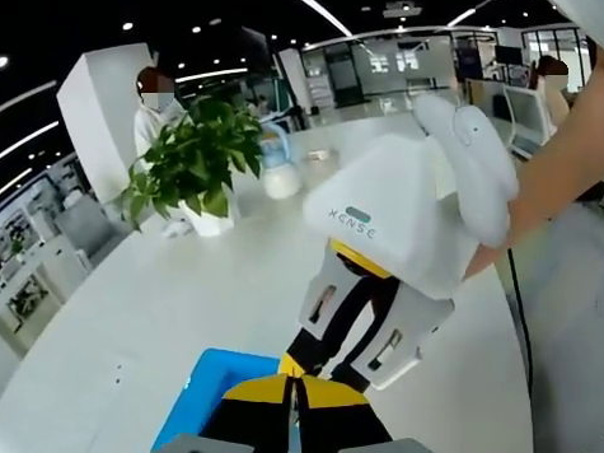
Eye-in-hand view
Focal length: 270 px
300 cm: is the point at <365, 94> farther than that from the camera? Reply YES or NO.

YES

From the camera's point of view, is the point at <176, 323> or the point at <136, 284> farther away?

The point at <136, 284> is further away.

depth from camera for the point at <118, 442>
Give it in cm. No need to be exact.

23 cm, roughly.

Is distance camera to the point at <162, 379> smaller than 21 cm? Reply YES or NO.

NO

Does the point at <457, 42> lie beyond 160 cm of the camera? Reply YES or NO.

YES

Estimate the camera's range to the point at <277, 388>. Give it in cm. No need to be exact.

It's about 9 cm away.

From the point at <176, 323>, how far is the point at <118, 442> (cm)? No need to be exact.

Just about 25 cm.

